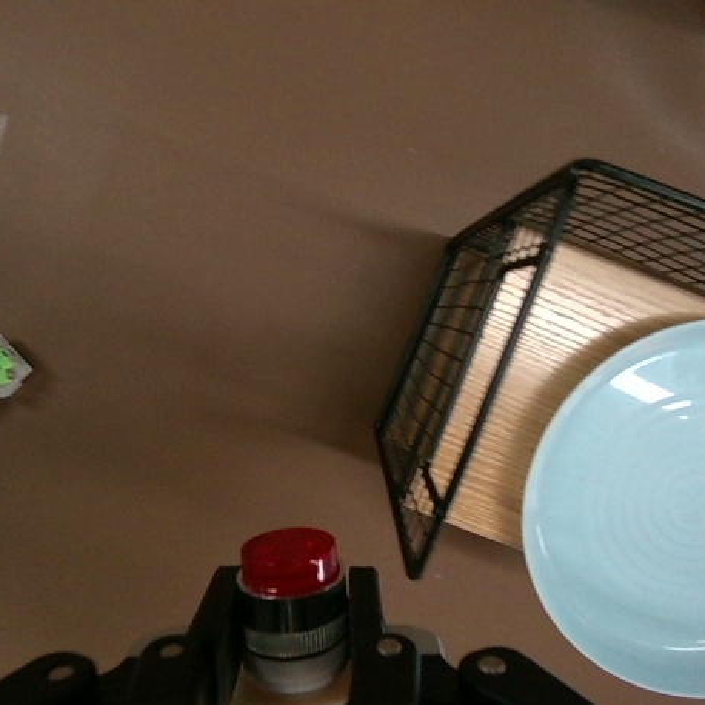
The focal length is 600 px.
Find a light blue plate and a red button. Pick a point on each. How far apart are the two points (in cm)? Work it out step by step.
Light blue plate: at (673, 499), depth ~ 29.3 cm
Red button: at (287, 562), depth ~ 13.9 cm
Difference across the image ~ 18.0 cm
Depth difference = 29.3 - 13.9 = 15.4 cm
Distance = sqrt(difference across the image**2 + depth difference**2) = sqrt(18.0**2 + 15.4**2) = 23.7 cm
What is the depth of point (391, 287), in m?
0.446
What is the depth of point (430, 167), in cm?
43.4
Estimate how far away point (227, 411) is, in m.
0.460
